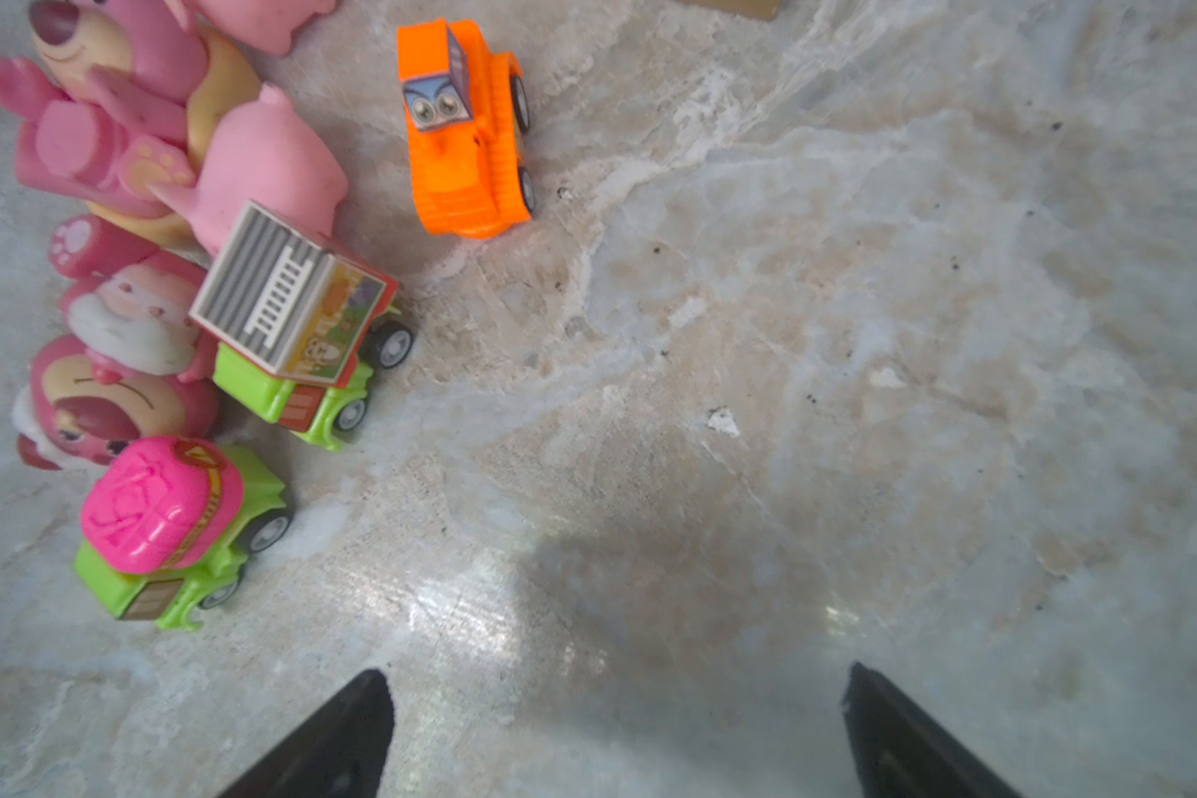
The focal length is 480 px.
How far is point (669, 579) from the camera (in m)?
0.130
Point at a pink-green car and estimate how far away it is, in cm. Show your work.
Pixel: (186, 507)
Edges: (108, 470), (238, 582)
Apparent span = sqrt((238 - 108)**2 + (582 - 470)**2) = 172 px
True span ~ 4.3 cm
Depth = focal length * true span / apparent span = 480 * 4.3 / 172 = 12.0 cm
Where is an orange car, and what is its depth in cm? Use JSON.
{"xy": [467, 111], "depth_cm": 11.3}
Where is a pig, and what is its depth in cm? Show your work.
Pixel: (272, 162)
Edges: (202, 245), (319, 138)
Apparent span = sqrt((319 - 202)**2 + (245 - 138)**2) = 159 px
True span ~ 3.9 cm
Depth = focal length * true span / apparent span = 480 * 3.9 / 159 = 11.8 cm
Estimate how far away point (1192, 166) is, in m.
0.117
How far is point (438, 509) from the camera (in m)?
0.139
